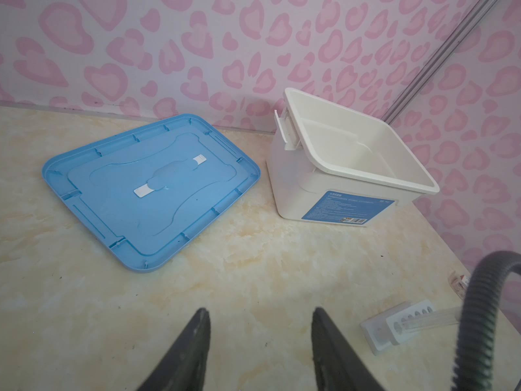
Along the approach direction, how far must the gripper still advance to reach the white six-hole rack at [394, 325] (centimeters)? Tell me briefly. The axial distance from the jaws to the white six-hole rack at [394, 325] is 16.9cm.
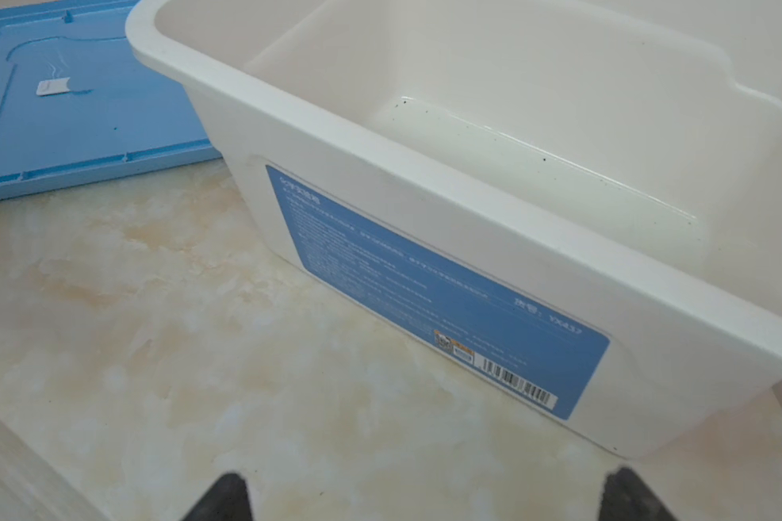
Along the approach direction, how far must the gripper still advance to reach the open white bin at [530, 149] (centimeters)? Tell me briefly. The axial distance from the jaws to the open white bin at [530, 149] is 34.1cm.
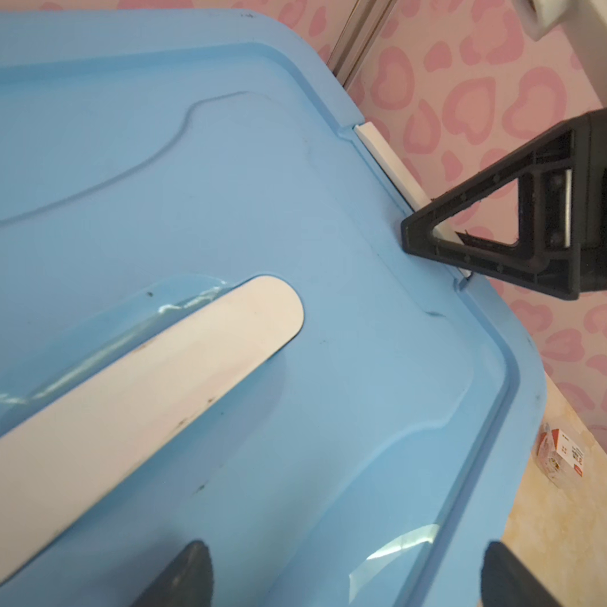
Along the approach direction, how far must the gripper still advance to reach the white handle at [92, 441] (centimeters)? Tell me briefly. The axial distance from the jaws to the white handle at [92, 441] is 1.3cm.
